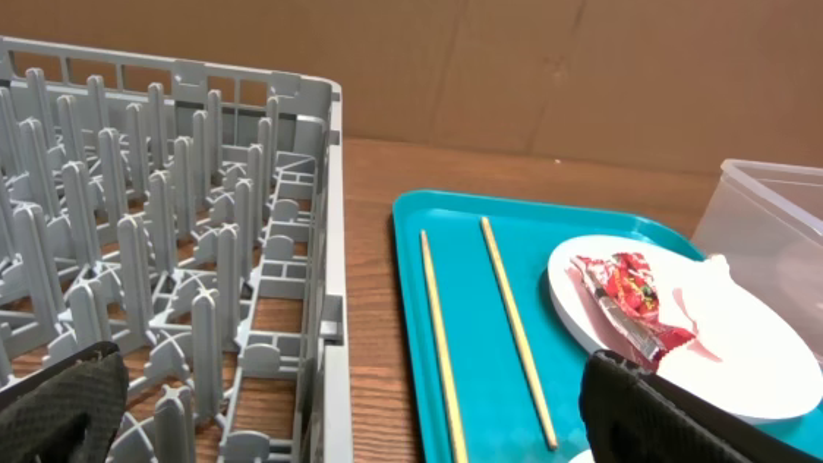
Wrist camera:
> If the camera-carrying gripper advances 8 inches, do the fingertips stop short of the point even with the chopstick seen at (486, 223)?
yes
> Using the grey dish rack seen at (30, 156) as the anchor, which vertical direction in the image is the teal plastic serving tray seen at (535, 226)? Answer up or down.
down
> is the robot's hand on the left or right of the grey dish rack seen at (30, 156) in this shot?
right
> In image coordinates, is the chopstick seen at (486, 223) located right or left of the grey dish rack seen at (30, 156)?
right
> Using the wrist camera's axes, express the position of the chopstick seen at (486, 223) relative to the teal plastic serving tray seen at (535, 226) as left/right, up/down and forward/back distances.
left by 2.1 inches, up by 0.2 inches and back by 0.7 inches
